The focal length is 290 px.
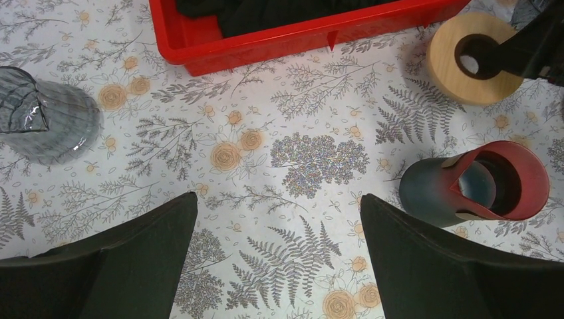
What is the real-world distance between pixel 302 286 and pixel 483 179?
0.241 m

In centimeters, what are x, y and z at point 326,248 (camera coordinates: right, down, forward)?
(5.4, 10.9, 36.2)

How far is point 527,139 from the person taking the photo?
15.58 inches

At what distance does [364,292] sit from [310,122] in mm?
229

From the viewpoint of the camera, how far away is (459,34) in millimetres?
351

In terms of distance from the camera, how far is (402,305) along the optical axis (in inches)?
3.89

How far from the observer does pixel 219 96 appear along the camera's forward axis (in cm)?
39.9

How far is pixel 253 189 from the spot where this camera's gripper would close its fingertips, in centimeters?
22.9

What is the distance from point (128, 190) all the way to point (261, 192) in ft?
0.570

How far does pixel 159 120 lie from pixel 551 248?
1.783 feet

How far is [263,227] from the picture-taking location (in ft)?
1.198

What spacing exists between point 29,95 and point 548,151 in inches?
27.23

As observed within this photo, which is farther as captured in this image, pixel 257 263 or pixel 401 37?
pixel 401 37

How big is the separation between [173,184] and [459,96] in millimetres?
376

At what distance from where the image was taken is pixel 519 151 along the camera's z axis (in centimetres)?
26.1

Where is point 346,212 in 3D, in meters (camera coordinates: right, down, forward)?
(0.081, 0.065, 0.371)

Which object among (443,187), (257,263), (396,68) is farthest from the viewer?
(396,68)

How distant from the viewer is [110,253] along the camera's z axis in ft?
0.248

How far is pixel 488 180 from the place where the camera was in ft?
1.008

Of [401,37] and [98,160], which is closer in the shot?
[98,160]

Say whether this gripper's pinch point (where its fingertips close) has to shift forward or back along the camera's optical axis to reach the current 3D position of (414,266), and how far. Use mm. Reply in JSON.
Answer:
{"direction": "back", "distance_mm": 60}

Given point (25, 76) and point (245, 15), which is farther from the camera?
point (245, 15)

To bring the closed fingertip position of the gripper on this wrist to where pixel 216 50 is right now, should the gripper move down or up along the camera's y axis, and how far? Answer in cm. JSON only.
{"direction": "up", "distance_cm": 14.9}

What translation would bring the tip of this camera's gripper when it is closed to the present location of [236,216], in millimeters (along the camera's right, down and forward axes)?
(-58, 51, 218)

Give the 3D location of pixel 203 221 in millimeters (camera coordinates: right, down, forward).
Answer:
(-102, 76, 365)

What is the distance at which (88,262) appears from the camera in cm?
6.7

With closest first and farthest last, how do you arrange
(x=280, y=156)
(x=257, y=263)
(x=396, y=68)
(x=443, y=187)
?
(x=443, y=187) < (x=257, y=263) < (x=280, y=156) < (x=396, y=68)
